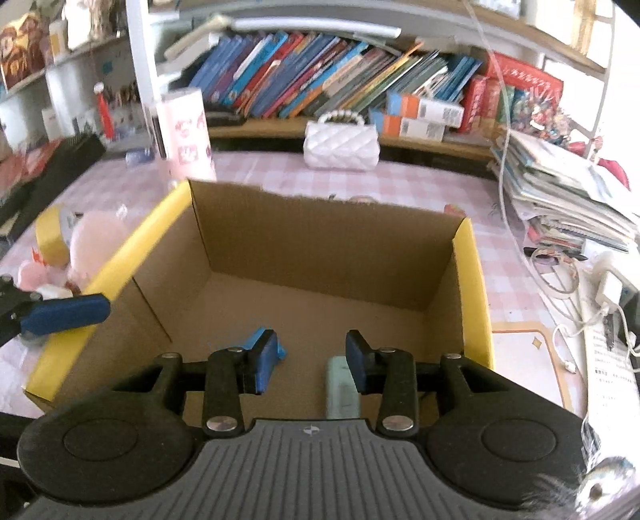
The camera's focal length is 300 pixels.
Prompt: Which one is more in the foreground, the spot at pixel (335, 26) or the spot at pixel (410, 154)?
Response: The spot at pixel (335, 26).

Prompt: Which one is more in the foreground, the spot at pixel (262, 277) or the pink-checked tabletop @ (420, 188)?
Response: The spot at pixel (262, 277).

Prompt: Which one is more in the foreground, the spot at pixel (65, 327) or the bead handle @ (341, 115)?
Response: The spot at pixel (65, 327).

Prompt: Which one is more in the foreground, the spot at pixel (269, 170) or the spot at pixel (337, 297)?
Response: The spot at pixel (337, 297).

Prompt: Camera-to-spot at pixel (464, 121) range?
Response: 49.0 centimetres.

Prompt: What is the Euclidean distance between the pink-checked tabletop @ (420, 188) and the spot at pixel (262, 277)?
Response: 30.3 centimetres.

